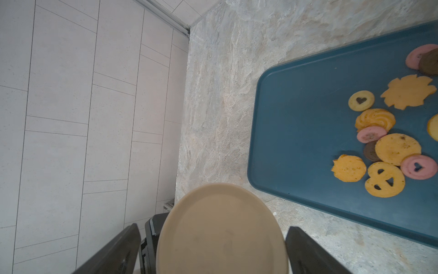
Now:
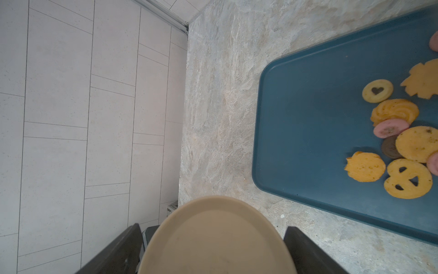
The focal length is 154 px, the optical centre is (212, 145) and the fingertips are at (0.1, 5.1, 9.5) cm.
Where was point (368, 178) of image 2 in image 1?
[351, 178]
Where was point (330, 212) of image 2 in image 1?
[318, 209]
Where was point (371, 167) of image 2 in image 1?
[354, 169]
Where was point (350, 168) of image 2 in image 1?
[336, 169]
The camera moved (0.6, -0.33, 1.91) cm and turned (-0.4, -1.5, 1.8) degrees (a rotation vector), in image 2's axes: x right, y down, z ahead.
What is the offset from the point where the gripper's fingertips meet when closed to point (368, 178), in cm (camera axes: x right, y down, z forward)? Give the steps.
Match in image 1: (351, 178)
Lens distortion: small
With the camera's turn undone = (351, 178) rotated by (0.4, 1.5, -1.8) degrees = (359, 173)
Parallax in x = 359 − 368 = -9 px, too small to triangulate
Depth by eye ≈ 22.1 cm
Right of the camera ≈ 22.6 cm
Down from the camera ≈ 4.4 cm
From the fingertips = (right, down, depth) − fingertips = (22.6, 4.4, 22.1) − (0.1, 5.1, 9.5) = (22.5, -0.7, 12.6) cm
Between the fingers? no
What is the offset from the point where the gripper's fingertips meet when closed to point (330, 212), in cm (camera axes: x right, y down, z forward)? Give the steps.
Match in image 1: (318, 209)
Lens distortion: small
With the camera's turn undone = (318, 209) rotated by (0.4, 1.5, -1.8) degrees = (326, 205)
Parallax in y = 205 − 212 = -7 px, too small to triangulate
Depth by eye ≈ 25.7 cm
Right of the camera ≈ 19.9 cm
Down from the camera ≈ 10.5 cm
From the fingertips = (right, down, depth) − fingertips = (19.9, 10.5, 25.7) − (0.1, 5.1, 9.5) = (19.8, 5.4, 16.2) cm
Between the fingers? no
